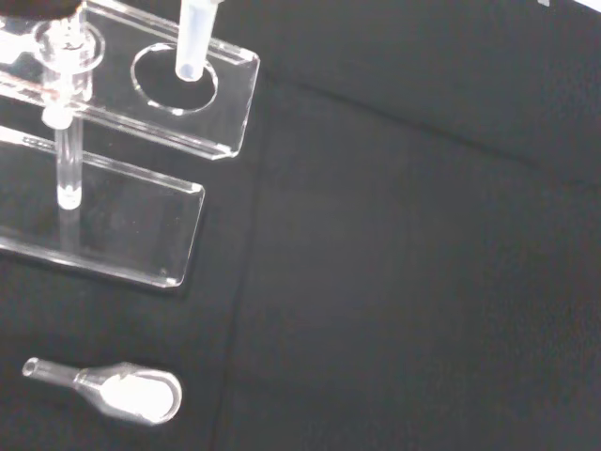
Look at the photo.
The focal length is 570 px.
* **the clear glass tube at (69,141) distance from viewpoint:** 37.5 cm.
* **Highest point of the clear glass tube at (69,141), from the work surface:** 10.7 cm.
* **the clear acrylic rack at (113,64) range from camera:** 30.0 cm.
